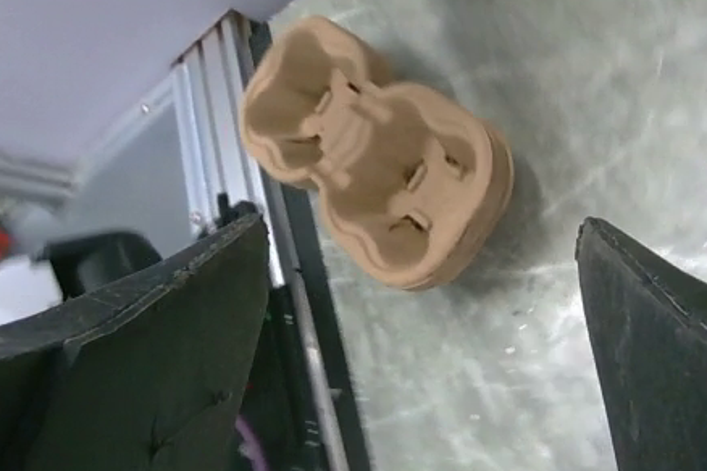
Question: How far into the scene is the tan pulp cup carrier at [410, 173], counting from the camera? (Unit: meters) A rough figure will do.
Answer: Roughly 0.40 meters.

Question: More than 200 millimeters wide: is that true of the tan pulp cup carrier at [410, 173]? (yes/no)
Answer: No.

